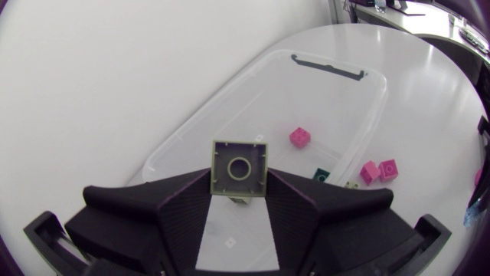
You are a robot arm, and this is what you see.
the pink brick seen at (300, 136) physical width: 3.9 centimeters
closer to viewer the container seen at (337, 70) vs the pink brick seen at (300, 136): The container
